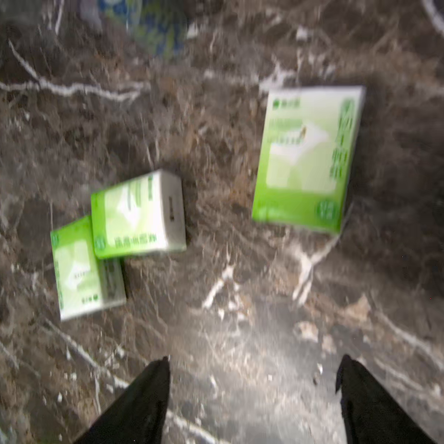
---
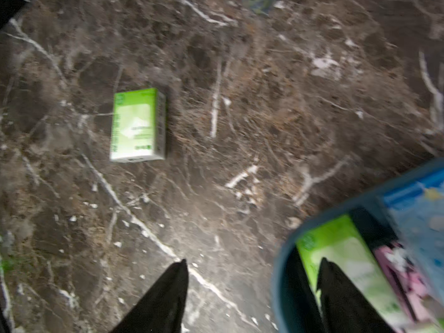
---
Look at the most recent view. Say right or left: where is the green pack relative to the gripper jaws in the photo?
left

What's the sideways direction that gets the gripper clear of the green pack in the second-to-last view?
left

